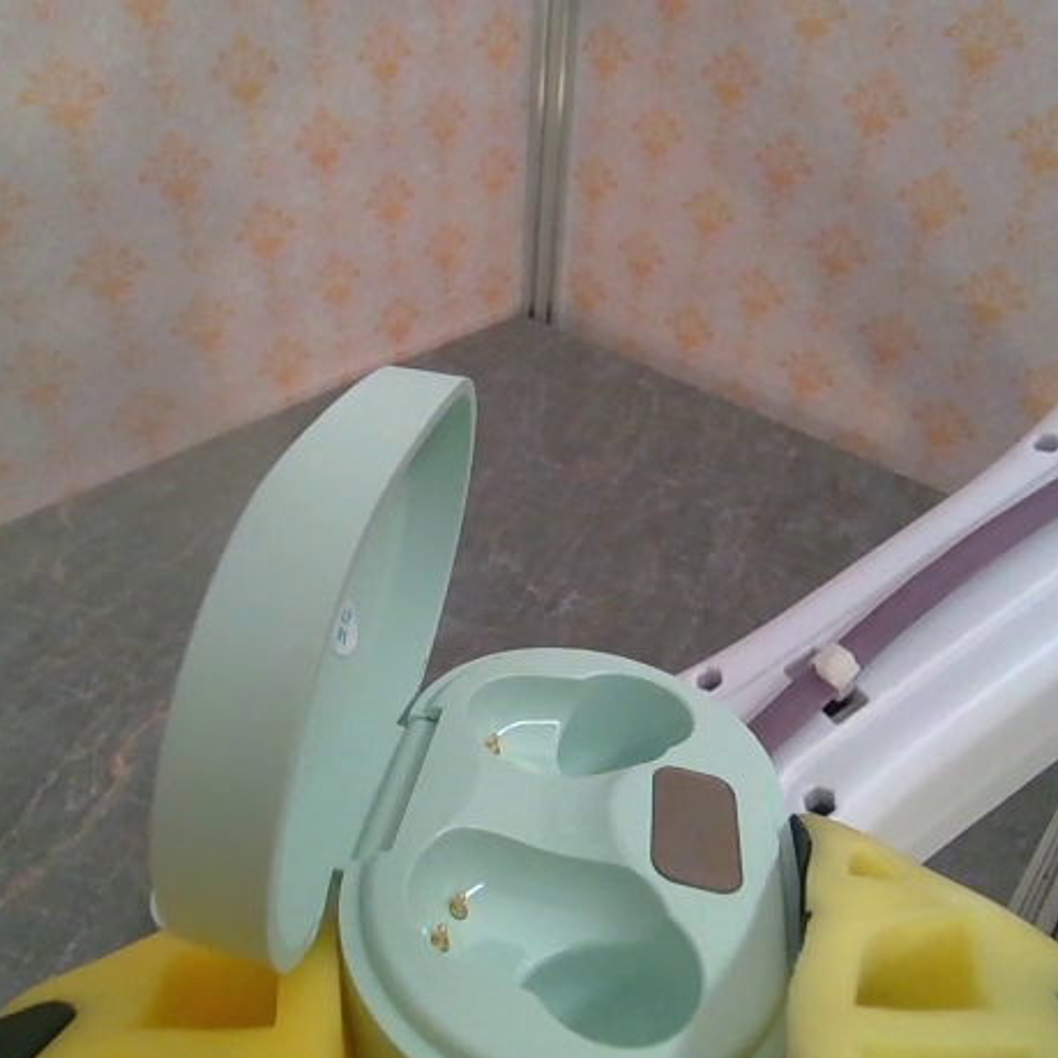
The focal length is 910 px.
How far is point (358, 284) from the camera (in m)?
0.88
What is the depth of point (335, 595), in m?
0.06
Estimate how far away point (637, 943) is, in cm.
7.7
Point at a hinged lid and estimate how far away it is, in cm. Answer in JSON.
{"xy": [298, 692], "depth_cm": 5.7}
